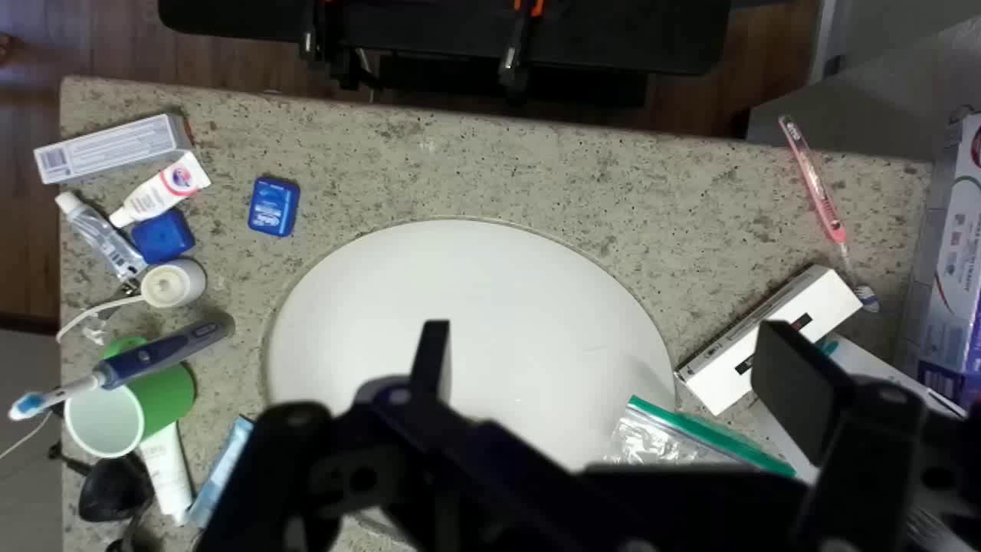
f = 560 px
Query: To push the blue floss box near (x=273, y=192) off the nearer of the photo's left and right edges, which side of it do I poke, left or right?
Result: right
Query: Which vertical edge of the picture, left or right, is nearest to the green cup?
Result: left
Query: Would the centre of the photo get closer to the green cup if the green cup were nudged slightly leftward?
Result: no
